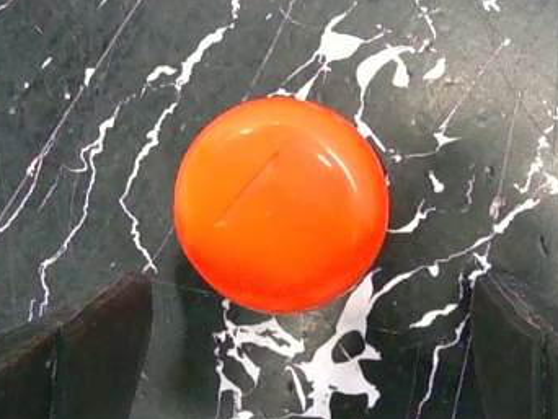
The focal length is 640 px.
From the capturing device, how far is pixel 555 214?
144 mm

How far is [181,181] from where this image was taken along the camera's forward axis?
5.81 inches

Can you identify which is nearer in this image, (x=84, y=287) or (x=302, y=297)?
(x=302, y=297)

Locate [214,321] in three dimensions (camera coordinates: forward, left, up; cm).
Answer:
(16.9, 1.6, -2.9)

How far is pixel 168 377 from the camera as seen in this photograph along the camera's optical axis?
173mm

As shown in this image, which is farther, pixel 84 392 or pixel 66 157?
pixel 66 157

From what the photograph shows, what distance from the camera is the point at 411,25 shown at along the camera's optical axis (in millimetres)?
149

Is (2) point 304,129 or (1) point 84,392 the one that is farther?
(2) point 304,129

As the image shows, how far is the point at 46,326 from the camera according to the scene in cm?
10.9

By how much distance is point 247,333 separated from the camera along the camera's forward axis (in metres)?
0.167

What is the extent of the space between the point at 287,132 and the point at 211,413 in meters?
0.080

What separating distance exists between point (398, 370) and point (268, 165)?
2.42 inches

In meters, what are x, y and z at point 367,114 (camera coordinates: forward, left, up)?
(0.154, -0.022, 0.023)

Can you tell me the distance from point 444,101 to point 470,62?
0.011 metres

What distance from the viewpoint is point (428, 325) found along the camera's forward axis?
154mm

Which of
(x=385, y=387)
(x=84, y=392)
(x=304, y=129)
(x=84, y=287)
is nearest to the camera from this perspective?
(x=84, y=392)

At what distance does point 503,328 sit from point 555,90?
5.9 cm

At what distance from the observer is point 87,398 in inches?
4.35

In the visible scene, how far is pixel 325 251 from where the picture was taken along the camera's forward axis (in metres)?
0.138

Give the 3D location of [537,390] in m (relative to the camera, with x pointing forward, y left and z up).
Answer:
(0.099, -0.041, -0.029)

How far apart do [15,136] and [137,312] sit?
0.072m

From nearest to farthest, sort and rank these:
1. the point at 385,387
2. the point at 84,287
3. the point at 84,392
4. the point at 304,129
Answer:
1. the point at 84,392
2. the point at 304,129
3. the point at 385,387
4. the point at 84,287

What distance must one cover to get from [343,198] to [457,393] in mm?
59
